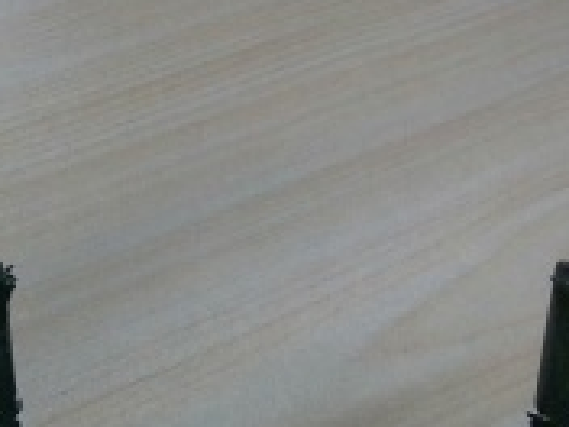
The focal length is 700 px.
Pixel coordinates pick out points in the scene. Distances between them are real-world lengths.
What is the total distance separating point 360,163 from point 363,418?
62 mm

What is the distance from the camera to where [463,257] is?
0.522 ft

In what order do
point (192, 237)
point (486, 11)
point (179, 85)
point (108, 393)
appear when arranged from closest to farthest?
1. point (108, 393)
2. point (192, 237)
3. point (179, 85)
4. point (486, 11)

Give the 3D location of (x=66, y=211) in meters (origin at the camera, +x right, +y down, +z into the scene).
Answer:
(-0.048, 0.000, 0.152)

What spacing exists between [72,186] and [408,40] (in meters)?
0.099

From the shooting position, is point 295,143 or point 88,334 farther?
point 295,143

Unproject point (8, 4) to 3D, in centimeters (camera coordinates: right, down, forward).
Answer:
(-7.4, -5.6, 18.5)

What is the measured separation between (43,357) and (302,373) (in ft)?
0.168

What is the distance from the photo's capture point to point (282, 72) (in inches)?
7.21

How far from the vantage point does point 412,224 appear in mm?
162

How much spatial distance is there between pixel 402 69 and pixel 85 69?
0.082m

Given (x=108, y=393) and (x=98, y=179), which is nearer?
(x=108, y=393)

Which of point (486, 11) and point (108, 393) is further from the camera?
point (486, 11)

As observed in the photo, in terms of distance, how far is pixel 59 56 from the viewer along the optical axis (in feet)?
0.580

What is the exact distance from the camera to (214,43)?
186 millimetres

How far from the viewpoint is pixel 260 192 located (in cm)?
16.2

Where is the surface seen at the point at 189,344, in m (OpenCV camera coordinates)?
(-0.019, 0.026, 0.139)

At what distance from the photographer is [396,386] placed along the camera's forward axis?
14.0 cm

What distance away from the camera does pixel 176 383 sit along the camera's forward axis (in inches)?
5.28

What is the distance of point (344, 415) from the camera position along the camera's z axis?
0.444ft

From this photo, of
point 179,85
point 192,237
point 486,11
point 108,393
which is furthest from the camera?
point 486,11

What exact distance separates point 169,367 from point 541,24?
0.144 meters
